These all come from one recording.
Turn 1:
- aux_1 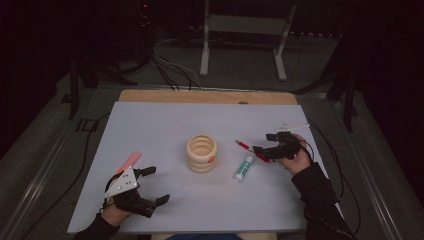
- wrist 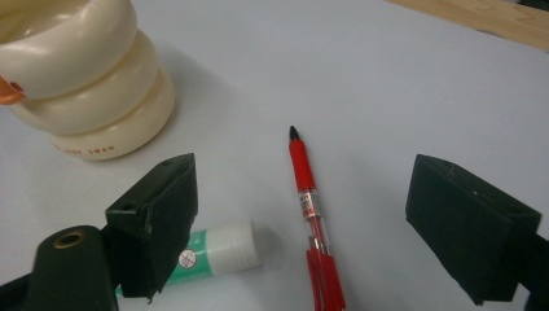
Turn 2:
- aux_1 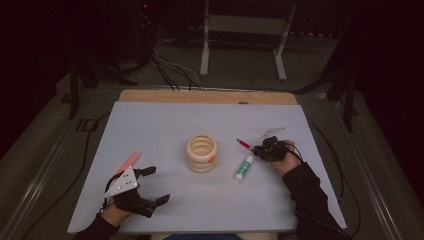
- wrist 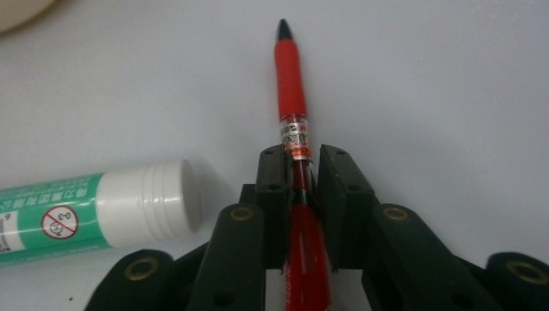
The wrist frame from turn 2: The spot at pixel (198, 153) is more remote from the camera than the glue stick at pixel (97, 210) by 3.4 cm.
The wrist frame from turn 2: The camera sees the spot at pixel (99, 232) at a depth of 8.3 cm.
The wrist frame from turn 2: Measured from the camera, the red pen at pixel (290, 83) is 11.5 cm away.
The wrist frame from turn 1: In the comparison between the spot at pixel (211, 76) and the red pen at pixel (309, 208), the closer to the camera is the red pen at pixel (309, 208).
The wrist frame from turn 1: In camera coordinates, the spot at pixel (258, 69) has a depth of 26.1 cm.
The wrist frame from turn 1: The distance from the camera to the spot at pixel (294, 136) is 20.3 cm.
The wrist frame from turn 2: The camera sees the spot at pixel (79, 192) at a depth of 8.4 cm.
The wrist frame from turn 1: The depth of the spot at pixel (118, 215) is 6.3 cm.
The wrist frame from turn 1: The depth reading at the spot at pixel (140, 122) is 20.3 cm.
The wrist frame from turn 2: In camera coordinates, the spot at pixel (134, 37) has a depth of 13.7 cm.
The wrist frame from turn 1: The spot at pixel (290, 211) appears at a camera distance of 17.9 cm.
